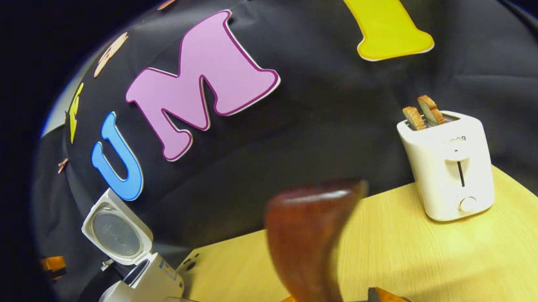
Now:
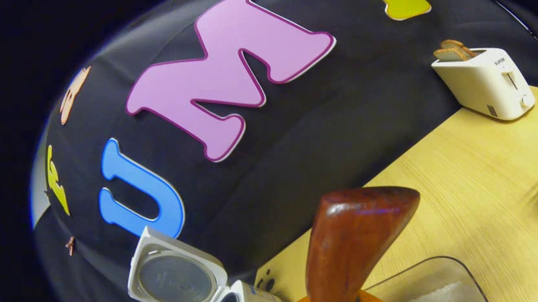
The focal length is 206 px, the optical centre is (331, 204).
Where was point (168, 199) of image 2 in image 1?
[134, 171]
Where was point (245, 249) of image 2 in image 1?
[185, 230]
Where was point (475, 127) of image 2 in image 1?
[401, 212]
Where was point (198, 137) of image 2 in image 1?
[160, 138]
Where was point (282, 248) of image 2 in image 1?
[208, 241]
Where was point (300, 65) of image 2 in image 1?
[241, 102]
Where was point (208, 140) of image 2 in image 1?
[166, 143]
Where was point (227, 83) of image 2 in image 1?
[186, 103]
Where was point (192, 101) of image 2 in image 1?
[162, 110]
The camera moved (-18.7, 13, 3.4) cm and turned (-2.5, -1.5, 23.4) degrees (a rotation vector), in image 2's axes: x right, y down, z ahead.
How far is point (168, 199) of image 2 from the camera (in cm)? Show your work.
Same point in image 1: (134, 171)
Lens distortion: too large to triangulate
Depth: about 38.0 cm
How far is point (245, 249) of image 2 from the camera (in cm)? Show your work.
Same point in image 1: (185, 230)
Lens distortion: too large to triangulate
Depth: about 59.3 cm
